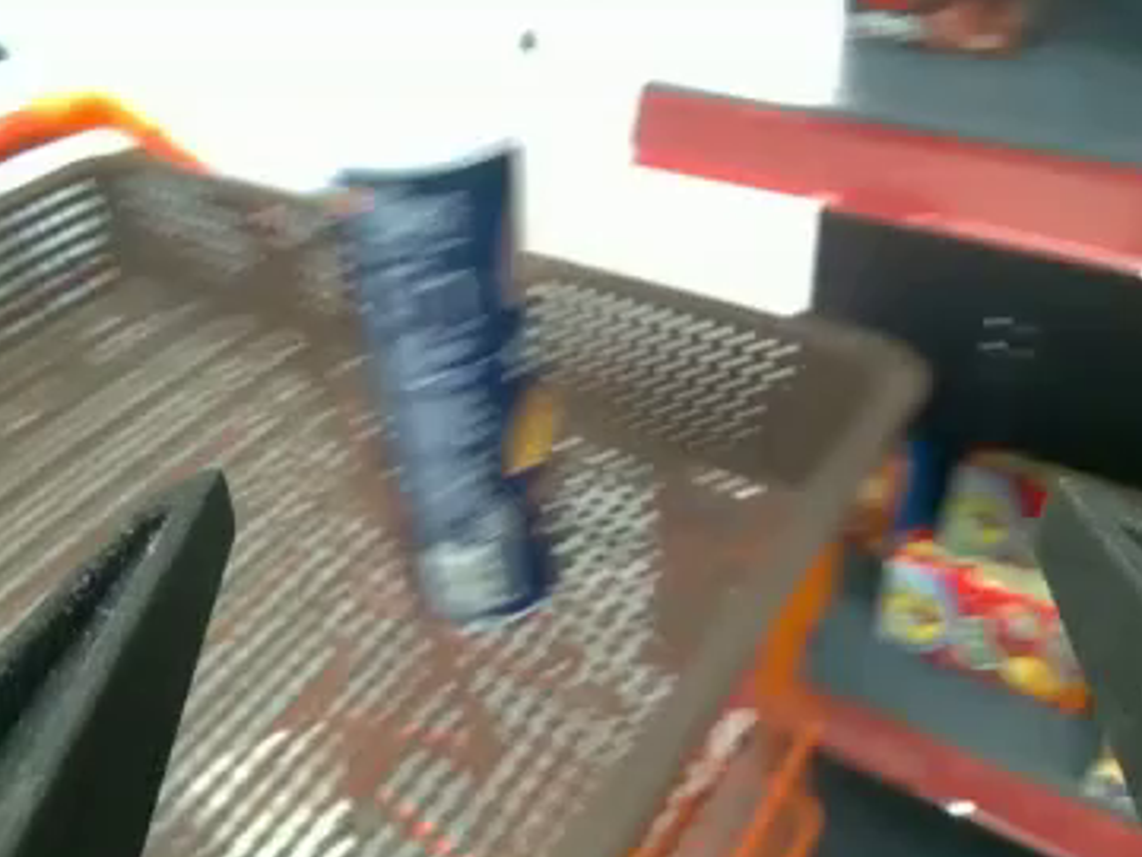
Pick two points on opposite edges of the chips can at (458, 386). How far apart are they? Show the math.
Actual size ≈ 5.3 cm
Endpoints: (377, 393), (526, 381)
Size in the image = √((526 - 377)² + (393 - 381)²) = 149 px
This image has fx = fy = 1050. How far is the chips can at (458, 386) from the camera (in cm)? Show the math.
Depth = focal length · actual size / size in the image = 1050 · 5.3 / 149 = 37.3 cm
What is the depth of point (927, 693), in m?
0.802
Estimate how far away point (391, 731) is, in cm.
44.8
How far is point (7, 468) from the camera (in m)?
0.584
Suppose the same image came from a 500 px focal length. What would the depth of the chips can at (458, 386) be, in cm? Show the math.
Depth = focal length · actual size / size in the image = 500 · 5.3 / 149 = 17.8 cm
